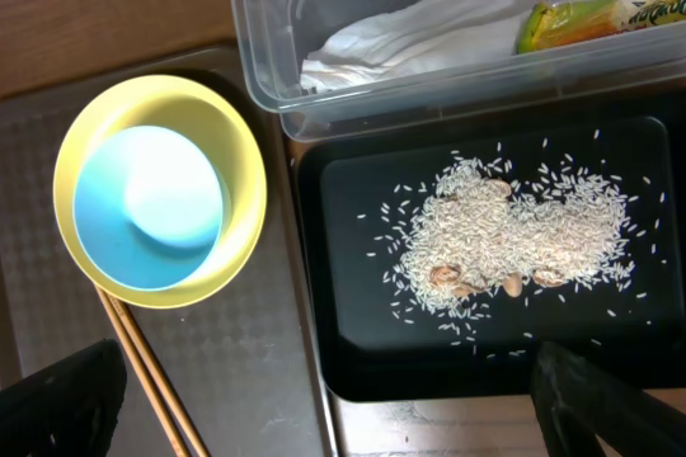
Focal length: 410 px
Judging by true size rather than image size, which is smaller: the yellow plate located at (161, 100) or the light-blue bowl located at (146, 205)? light-blue bowl
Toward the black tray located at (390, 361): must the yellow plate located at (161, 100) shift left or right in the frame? right
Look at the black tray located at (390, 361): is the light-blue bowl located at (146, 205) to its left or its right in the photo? left
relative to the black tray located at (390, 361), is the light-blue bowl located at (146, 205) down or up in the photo up
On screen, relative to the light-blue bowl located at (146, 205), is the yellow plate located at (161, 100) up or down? up
